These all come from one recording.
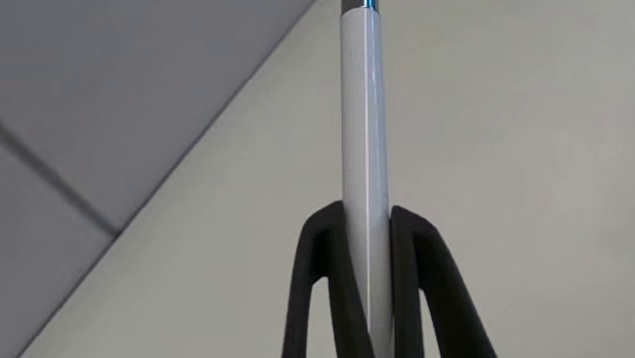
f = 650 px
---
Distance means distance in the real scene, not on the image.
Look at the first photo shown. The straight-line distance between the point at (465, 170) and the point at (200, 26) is 16.1 centimetres.
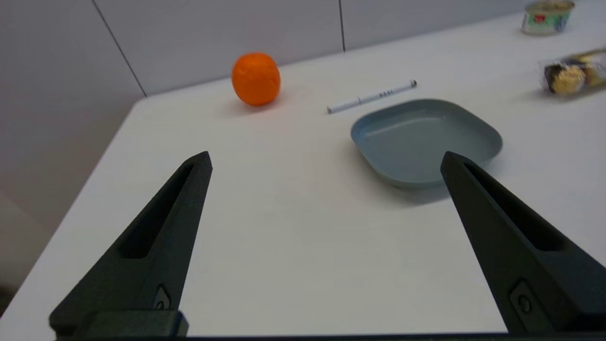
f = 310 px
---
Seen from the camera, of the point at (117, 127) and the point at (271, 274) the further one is the point at (117, 127).
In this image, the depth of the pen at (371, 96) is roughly 43.3 centimetres.
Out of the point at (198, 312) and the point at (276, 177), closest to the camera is the point at (198, 312).
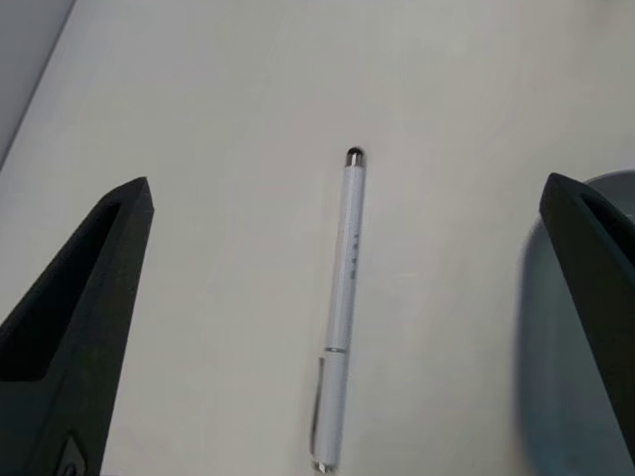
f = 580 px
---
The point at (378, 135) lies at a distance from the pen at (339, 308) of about 8.3 centimetres.
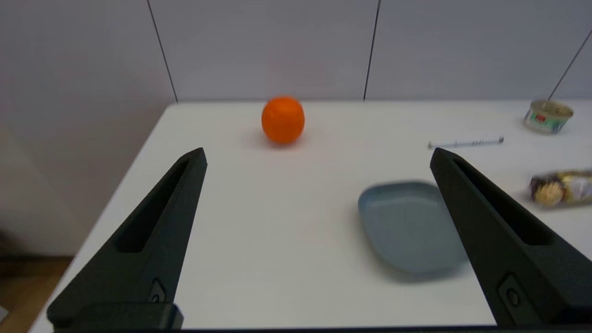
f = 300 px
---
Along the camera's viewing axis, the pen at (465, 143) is 51.6 centimetres out.
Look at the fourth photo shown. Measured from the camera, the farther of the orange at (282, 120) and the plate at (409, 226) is the orange.
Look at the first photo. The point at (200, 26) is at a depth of 35.3 centimetres.
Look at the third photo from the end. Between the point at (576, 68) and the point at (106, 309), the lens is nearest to the point at (106, 309).
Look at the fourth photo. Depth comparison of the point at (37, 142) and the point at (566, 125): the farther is the point at (37, 142).
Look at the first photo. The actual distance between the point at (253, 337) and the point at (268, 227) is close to 6.3 centimetres.
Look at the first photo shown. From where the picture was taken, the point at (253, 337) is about 32.7 centimetres away.
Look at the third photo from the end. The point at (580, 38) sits 47.2 centimetres from the camera.
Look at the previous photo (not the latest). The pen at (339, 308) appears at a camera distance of 25.4 centimetres.
